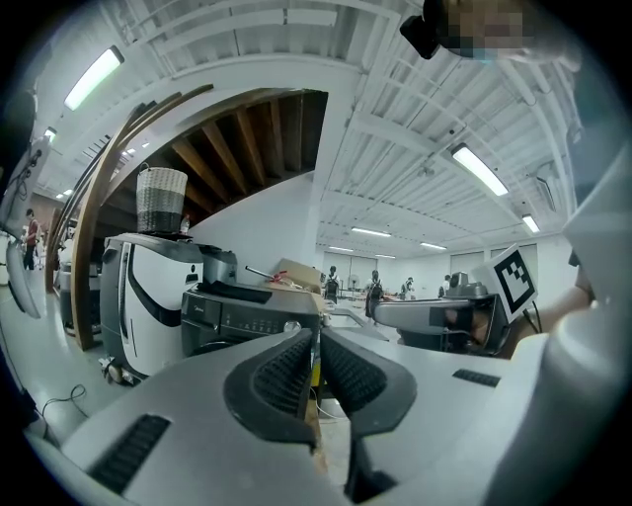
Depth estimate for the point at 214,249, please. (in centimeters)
about 138.3cm
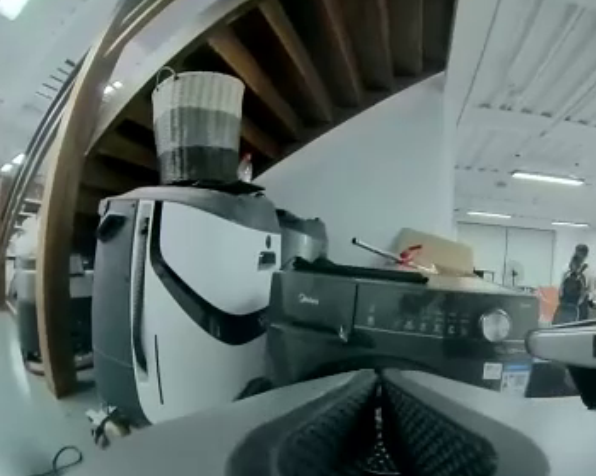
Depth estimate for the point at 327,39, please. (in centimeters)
about 130.2cm
